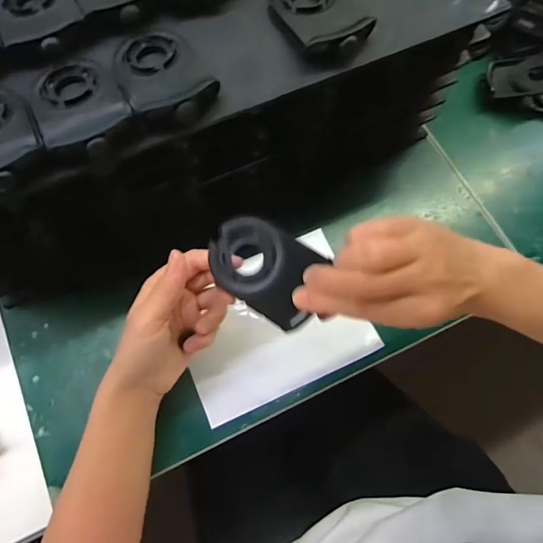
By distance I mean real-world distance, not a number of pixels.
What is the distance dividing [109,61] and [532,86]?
0.442m

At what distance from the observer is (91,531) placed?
0.304 m

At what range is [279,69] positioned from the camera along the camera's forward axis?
0.969 feet

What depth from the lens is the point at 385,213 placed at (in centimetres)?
43.5

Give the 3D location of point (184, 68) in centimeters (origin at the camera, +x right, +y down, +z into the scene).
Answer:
(-6.1, -14.4, 28.9)

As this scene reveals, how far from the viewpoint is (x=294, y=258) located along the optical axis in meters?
0.279

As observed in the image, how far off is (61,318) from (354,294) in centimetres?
30.3

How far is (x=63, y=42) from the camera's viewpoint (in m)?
0.287

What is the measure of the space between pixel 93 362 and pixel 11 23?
0.932 ft

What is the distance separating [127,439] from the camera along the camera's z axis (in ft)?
1.058

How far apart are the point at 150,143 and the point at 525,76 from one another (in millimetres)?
441

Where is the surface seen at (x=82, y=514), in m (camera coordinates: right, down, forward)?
(-0.139, 0.179, 0.300)

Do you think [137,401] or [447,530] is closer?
[137,401]

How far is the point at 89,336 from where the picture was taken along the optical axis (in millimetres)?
398

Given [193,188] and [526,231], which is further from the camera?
[526,231]

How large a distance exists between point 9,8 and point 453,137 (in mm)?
433

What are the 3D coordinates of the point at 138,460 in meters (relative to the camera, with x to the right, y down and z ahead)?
(-0.108, 0.154, 0.332)

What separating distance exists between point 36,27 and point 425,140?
385 millimetres

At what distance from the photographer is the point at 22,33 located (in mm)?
285

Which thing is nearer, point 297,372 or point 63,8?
point 63,8

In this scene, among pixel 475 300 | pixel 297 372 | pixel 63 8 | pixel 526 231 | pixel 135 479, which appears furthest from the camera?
pixel 526 231

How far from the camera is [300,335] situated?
15.19 inches

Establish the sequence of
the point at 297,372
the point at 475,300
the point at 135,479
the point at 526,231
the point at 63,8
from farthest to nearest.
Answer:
1. the point at 526,231
2. the point at 297,372
3. the point at 135,479
4. the point at 63,8
5. the point at 475,300
